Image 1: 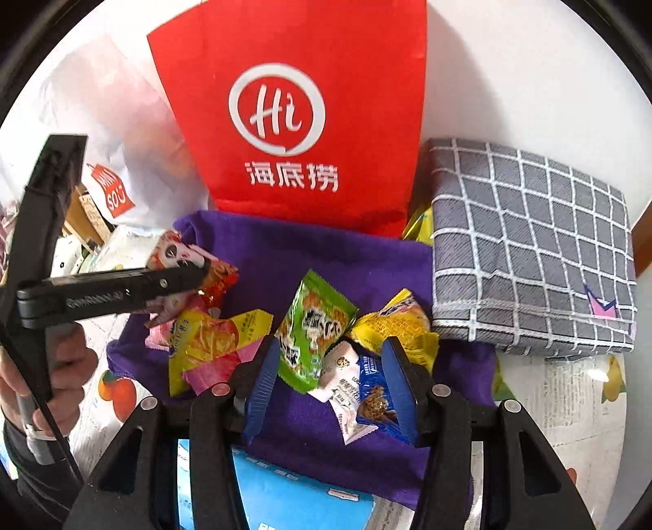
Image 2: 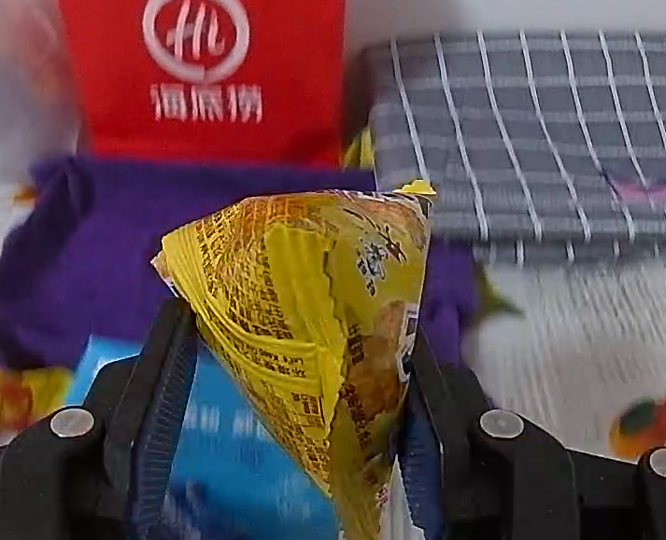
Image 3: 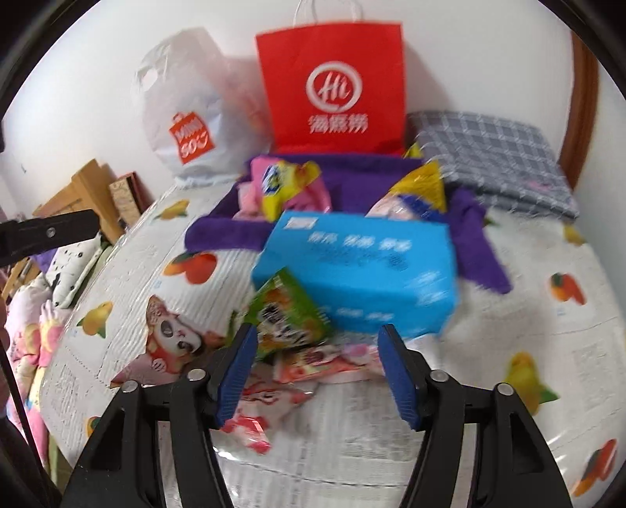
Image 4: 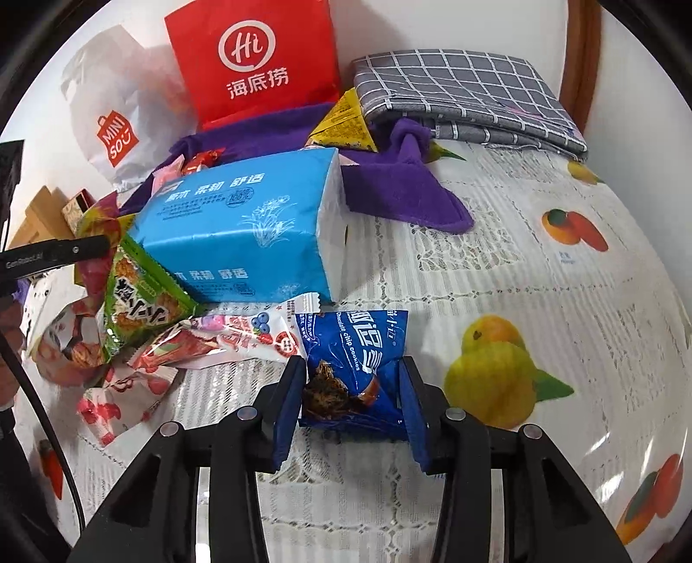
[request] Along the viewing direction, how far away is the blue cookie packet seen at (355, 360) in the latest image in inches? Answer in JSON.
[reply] {"result_in": 4.2}
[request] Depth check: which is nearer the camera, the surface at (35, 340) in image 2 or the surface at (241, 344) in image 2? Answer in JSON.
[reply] {"result": "surface at (241, 344) in image 2"}
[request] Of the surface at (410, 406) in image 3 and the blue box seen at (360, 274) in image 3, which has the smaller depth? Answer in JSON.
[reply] {"result": "surface at (410, 406) in image 3"}
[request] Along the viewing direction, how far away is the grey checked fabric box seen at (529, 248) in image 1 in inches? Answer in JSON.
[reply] {"result_in": 7.4}
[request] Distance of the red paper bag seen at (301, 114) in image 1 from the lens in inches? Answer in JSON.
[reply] {"result_in": 6.3}
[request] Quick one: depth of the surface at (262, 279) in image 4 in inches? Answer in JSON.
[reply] {"result_in": 5.5}
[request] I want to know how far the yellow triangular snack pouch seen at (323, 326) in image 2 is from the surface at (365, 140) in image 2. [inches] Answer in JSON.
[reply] {"result_in": 16.4}
